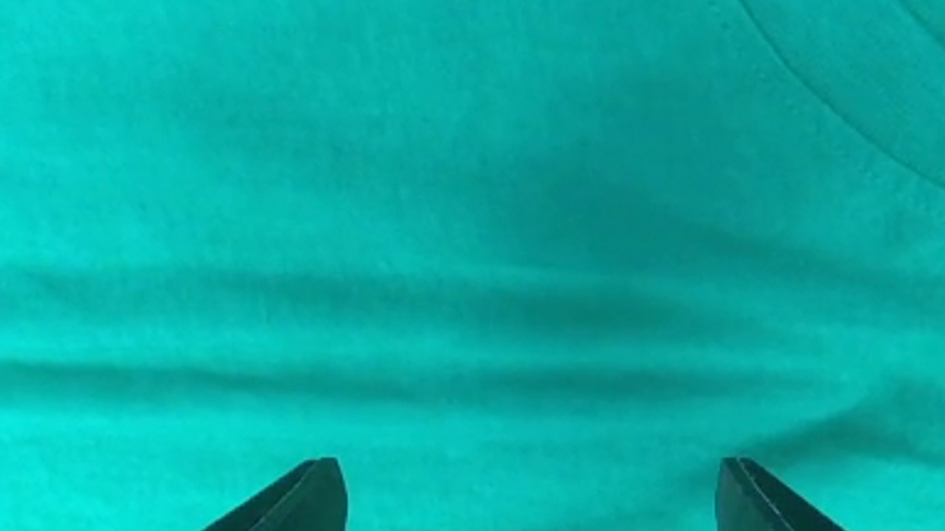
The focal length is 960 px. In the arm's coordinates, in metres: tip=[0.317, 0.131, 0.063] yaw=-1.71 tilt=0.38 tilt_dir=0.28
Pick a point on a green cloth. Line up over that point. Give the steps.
Green cloth: at (527, 143)
Where the gripper would land: (573, 327)
Offset right in the picture ≈ -0.008 m
Offset up in the picture ≈ 0.037 m
Picture right, in the arm's axes = (cos(yaw), sin(yaw)) = (cos(-1.71), sin(-1.71)) = (-0.139, -0.990)
Picture up, in the arm's axes = (-sin(yaw), cos(yaw)) = (0.990, -0.139)
Move = offset right * picture right + offset up * picture up = -0.008 * (-0.139, -0.990) + 0.037 * (0.990, -0.139) = (0.038, 0.003) m
Goal = tip + move = (0.317, 0.131) + (0.038, 0.003) = (0.355, 0.134) m
Distance to move = sqrt(0.038^2 + 0.003^2) = 0.038 m
Lined up before the move (within 0.02 m)? 0.038 >= 0.02, so no
